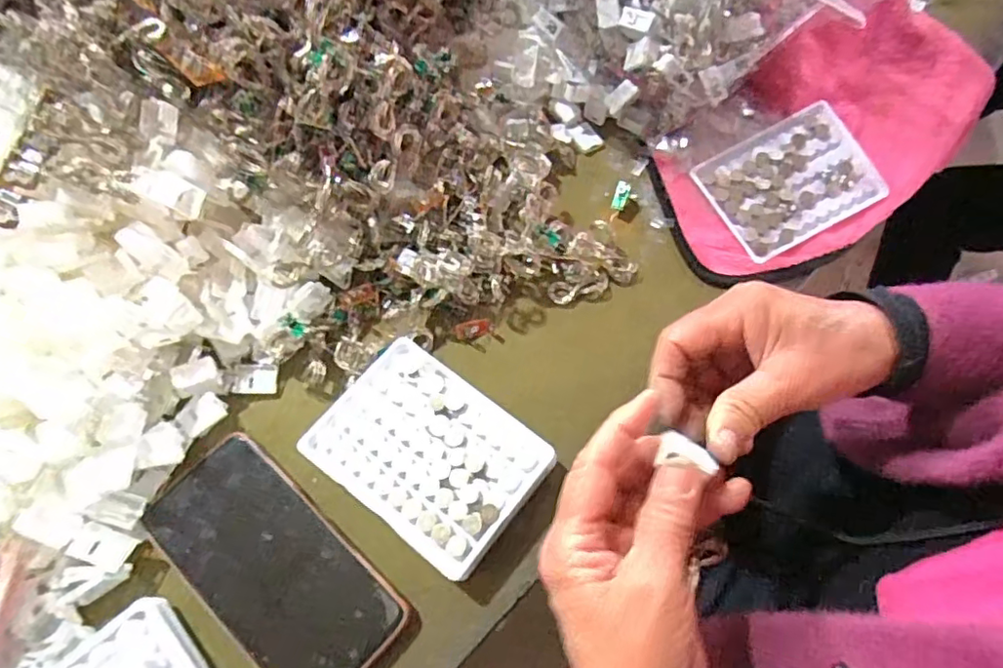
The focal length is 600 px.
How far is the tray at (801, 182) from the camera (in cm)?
46.7
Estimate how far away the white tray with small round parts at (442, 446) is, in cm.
37.9
